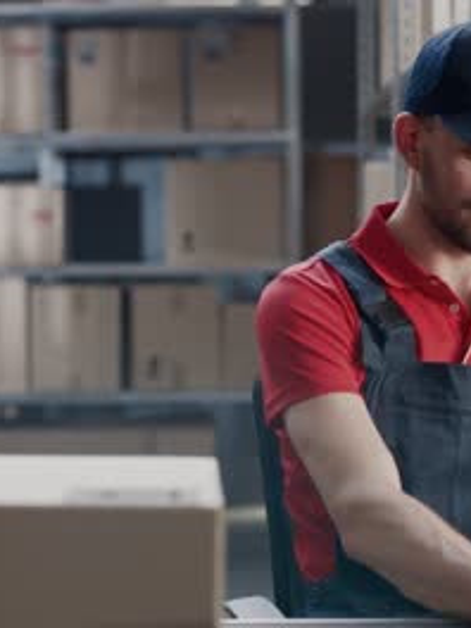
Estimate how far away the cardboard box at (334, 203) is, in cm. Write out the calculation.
Opposite edges: (311, 152), (311, 254)
Actual span ≈ 36.7 cm
Span in pixels = 254 - 152 = 102 px
Focal length ≈ 1570 px
Distance from the camera = focal length × actual span / span in pixels = 1570 × 36.7 / 102 = 564.9 cm
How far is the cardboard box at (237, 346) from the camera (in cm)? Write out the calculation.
Opposite edges: (240, 303), (240, 391)
Actual span ≈ 30.3 cm
Span in pixels = 391 - 303 = 88 px
Distance from the camera = focal length × actual span / span in pixels = 1570 × 30.3 / 88 = 540.6 cm
